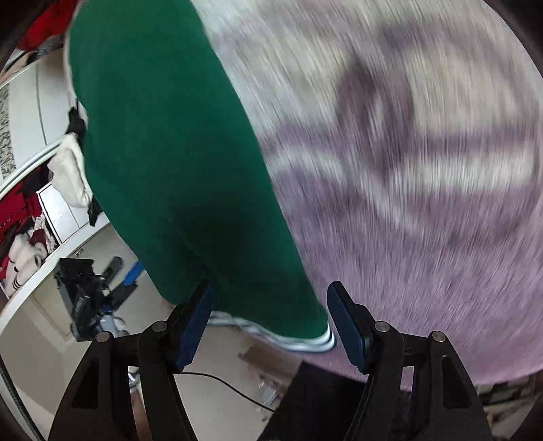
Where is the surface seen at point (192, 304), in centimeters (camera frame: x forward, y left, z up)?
(9.3, 3.8, -3.7)

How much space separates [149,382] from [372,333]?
0.080 meters

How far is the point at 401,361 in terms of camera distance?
0.048 m

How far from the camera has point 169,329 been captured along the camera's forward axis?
70 millimetres

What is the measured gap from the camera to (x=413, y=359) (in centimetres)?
5.5

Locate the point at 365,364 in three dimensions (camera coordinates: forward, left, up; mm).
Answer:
(59, -35, -49)

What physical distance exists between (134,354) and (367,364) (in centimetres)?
8.8

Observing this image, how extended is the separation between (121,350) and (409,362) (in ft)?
0.373

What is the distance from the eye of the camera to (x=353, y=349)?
7.0cm

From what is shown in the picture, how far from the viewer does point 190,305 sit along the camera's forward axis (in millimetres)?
91

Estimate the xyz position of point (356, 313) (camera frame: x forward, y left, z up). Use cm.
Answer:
(8.1, -3.8, -3.7)

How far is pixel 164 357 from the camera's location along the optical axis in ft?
0.189

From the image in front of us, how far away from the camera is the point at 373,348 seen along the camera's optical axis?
63 millimetres

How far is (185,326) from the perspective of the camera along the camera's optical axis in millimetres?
76

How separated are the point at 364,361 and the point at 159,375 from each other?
0.229 ft

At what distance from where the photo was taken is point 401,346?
55 mm
